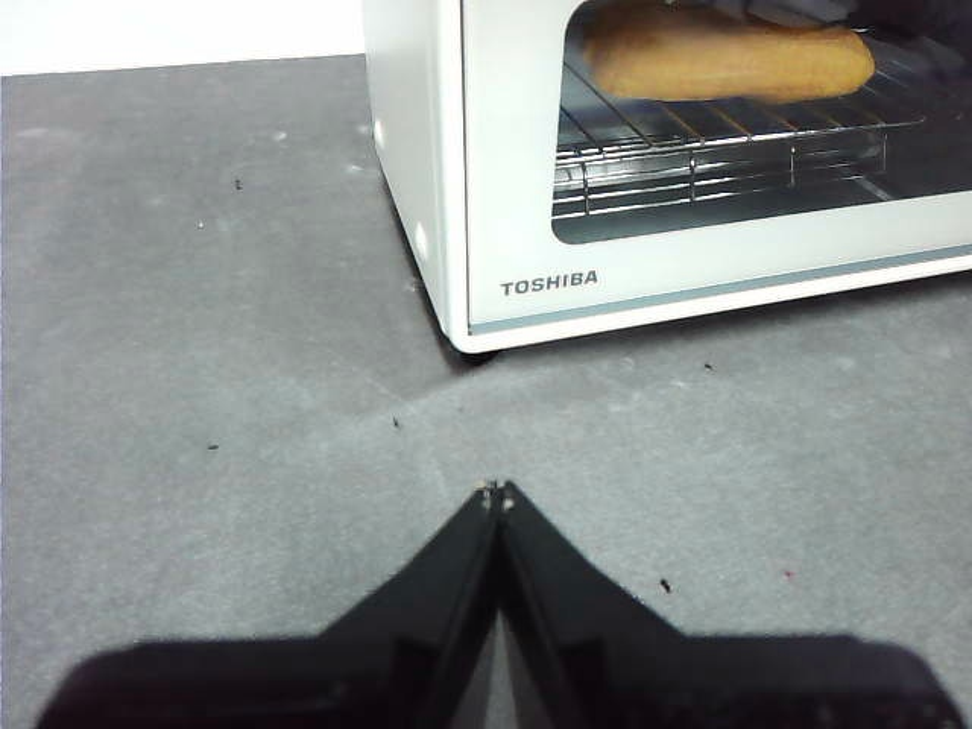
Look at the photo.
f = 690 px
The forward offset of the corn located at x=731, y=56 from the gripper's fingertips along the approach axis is 207 millimetres.
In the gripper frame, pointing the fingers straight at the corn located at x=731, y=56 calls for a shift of 95 millimetres to the right and 90 millimetres up.
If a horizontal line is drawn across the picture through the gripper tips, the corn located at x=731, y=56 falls above it.
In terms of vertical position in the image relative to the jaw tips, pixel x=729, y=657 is further down.
